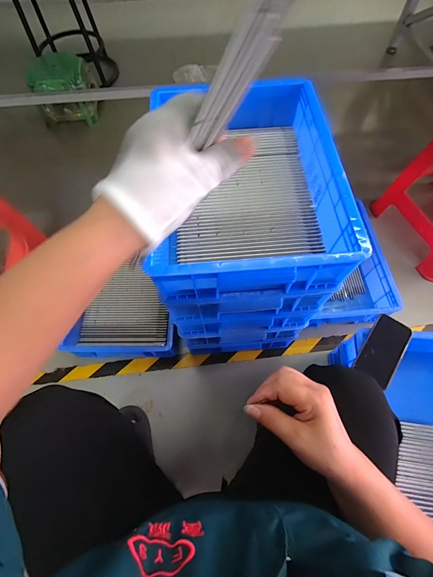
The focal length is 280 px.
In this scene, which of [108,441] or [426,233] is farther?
[426,233]

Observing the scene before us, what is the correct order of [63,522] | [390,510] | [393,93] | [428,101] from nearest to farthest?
[390,510] → [63,522] → [428,101] → [393,93]

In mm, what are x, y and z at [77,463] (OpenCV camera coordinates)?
(-183, 230, 376)

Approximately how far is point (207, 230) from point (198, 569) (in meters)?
0.428

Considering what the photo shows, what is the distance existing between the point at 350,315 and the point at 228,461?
503 millimetres

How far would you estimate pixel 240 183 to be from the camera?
542 millimetres

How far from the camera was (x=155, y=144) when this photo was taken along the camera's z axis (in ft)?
0.588

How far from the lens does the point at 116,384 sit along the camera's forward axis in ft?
2.595

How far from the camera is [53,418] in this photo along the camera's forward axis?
38.0 centimetres

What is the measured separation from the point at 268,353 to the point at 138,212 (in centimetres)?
72.9

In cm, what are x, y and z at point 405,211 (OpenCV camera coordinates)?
(61.9, -25.4, 91.4)

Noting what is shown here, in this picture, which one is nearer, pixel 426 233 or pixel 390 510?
pixel 390 510

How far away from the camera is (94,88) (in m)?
1.209

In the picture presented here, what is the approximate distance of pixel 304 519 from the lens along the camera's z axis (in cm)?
25.1

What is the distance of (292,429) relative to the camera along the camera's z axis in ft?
0.956

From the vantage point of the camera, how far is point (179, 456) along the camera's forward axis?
714mm

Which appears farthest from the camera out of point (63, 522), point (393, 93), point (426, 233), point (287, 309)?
point (393, 93)

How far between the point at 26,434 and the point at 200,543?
0.252 m

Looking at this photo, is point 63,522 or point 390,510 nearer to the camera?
point 390,510

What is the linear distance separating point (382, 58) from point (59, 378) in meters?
2.130

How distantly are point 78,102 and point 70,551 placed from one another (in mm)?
1450

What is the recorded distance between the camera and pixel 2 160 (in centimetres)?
160.8

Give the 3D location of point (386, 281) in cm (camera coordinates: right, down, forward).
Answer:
(49.4, -2.2, 81.0)
